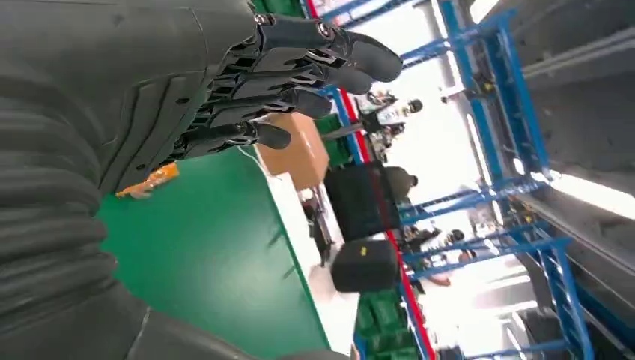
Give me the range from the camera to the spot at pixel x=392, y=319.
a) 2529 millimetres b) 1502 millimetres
a)
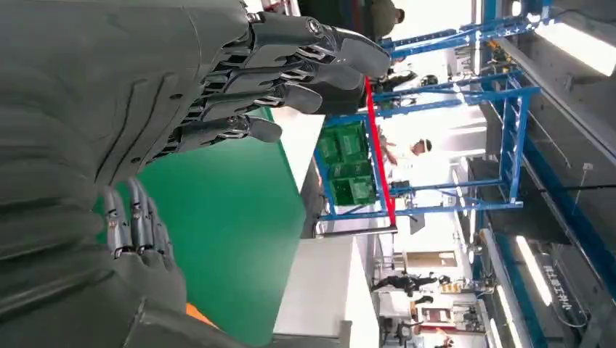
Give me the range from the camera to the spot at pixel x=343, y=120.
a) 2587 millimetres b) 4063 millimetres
a)
